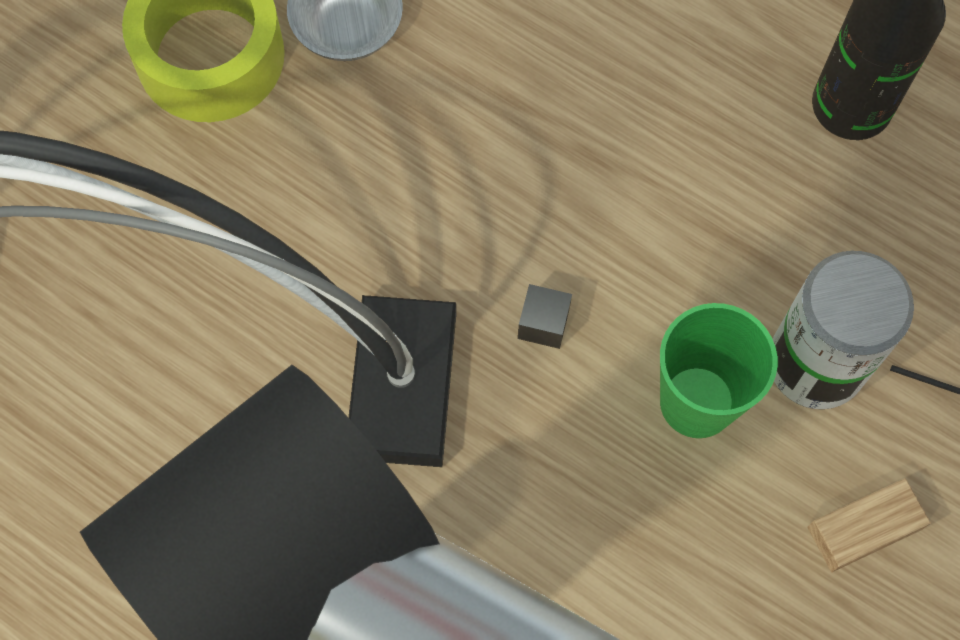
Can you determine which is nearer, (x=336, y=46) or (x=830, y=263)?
(x=830, y=263)

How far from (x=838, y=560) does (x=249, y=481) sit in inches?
22.16

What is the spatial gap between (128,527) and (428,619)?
0.327ft

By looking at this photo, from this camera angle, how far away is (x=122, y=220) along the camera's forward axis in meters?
0.788

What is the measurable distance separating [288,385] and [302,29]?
627mm

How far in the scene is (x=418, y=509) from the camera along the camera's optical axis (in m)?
0.492

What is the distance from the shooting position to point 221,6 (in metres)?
1.098

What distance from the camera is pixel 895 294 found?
2.957ft

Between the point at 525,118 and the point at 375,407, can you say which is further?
the point at 525,118

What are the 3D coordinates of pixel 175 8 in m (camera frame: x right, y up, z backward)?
(-0.217, 0.222, -1.085)

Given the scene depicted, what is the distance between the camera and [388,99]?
1080 millimetres

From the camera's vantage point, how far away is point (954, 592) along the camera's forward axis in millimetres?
964

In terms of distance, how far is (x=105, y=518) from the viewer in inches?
19.46

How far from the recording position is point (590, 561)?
970mm

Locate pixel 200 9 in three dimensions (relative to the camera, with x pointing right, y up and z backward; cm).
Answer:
(-20.2, 22.4, -110.1)

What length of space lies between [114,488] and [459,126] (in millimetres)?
342

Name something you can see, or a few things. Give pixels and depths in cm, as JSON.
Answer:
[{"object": "block", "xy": [868, 525], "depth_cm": 95.6}, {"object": "cube", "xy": [544, 316], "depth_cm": 99.4}]

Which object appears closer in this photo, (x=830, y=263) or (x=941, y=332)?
(x=830, y=263)
